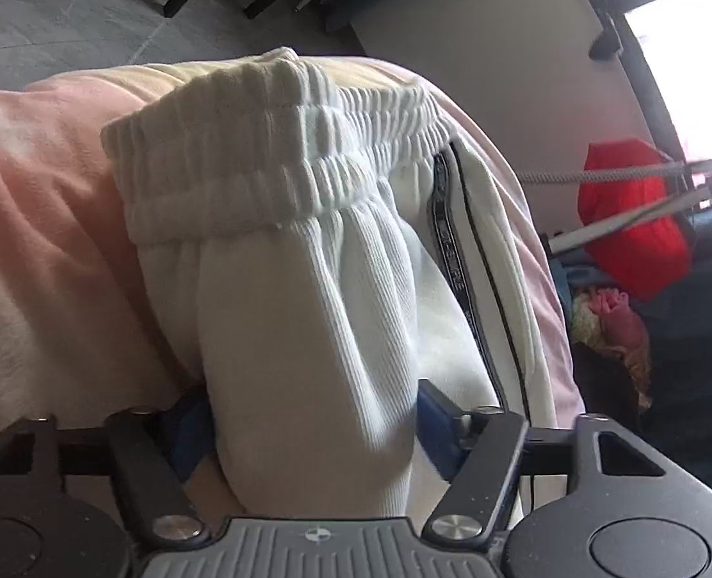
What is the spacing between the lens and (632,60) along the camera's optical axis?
124.5 cm

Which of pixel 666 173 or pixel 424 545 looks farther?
pixel 666 173

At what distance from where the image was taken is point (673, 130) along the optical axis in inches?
49.20

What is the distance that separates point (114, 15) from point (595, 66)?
1.435 metres

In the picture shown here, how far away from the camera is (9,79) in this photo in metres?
0.677

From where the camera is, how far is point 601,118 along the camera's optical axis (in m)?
1.344

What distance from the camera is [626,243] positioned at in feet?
3.538

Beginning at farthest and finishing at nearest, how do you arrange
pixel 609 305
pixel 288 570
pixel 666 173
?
1. pixel 609 305
2. pixel 666 173
3. pixel 288 570

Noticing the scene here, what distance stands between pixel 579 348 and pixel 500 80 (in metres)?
0.922

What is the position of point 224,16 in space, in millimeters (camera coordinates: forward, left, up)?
(1200, 378, 808)

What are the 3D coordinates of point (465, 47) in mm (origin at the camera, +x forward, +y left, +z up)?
(1464, -392, 830)

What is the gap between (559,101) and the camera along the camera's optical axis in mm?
1387

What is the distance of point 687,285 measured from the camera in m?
1.252

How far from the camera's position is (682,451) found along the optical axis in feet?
4.586

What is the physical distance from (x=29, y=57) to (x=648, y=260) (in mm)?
1527

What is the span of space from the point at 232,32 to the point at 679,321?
1664mm

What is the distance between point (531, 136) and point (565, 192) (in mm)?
249

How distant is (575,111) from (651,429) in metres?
1.165

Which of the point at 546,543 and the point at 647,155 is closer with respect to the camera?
the point at 546,543

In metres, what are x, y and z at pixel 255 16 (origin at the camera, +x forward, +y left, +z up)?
(1.312, 0.307, 0.870)

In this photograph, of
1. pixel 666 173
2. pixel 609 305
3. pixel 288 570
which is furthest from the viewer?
pixel 609 305

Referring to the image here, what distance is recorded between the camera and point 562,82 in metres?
1.362

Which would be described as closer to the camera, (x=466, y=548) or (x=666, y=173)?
(x=466, y=548)
